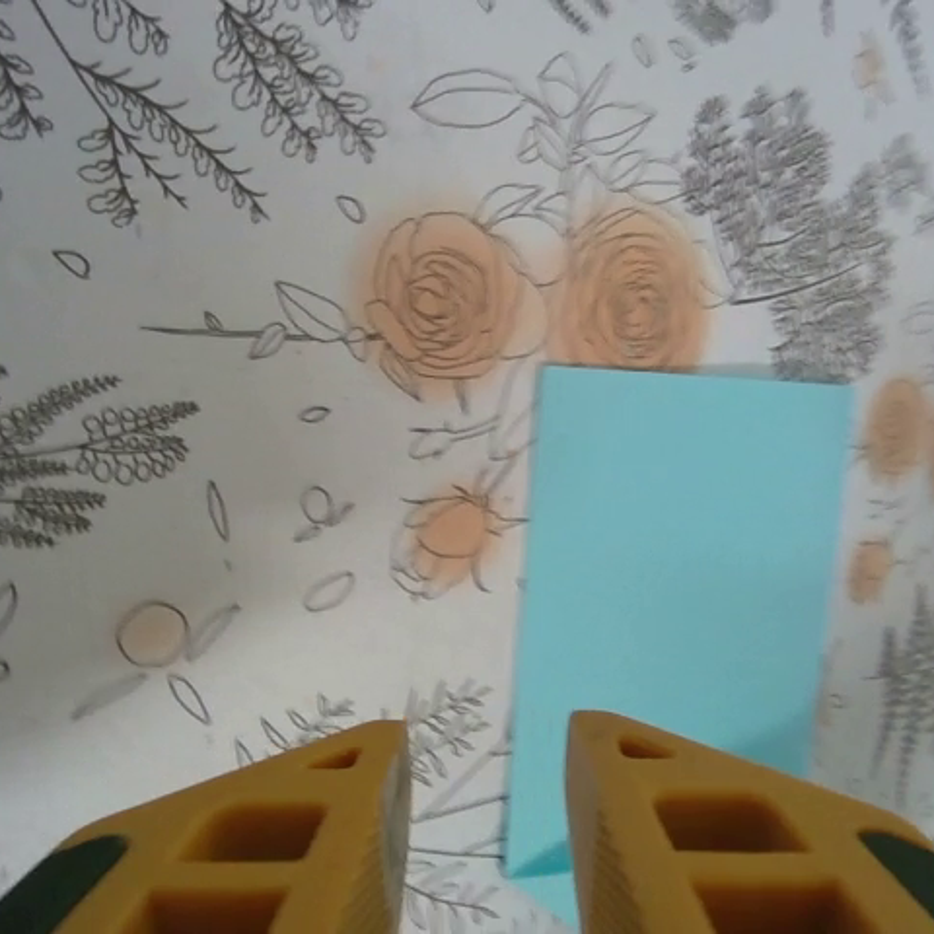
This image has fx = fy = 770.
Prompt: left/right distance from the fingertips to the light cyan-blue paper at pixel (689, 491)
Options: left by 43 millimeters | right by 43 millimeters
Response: right by 43 millimeters

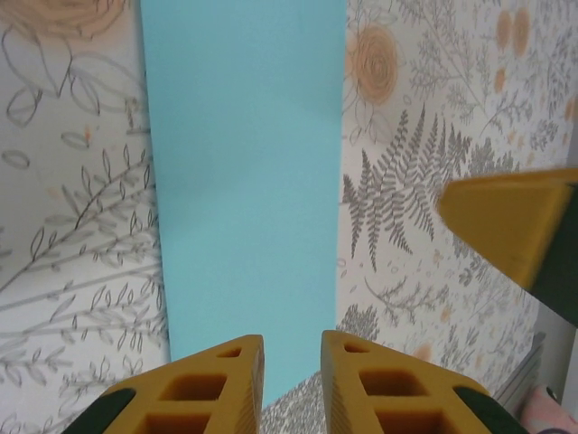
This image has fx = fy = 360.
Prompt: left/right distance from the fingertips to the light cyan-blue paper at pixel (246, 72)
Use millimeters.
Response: Left by 18 millimeters

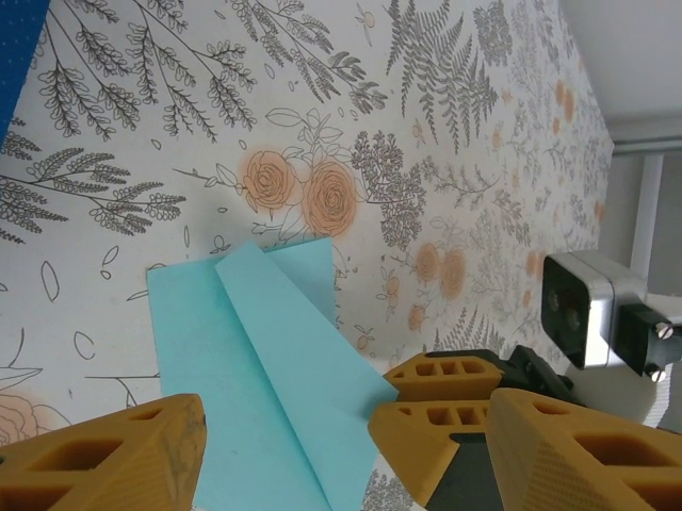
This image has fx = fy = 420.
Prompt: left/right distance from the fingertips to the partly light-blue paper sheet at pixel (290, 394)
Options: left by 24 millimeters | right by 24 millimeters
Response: left by 24 millimeters

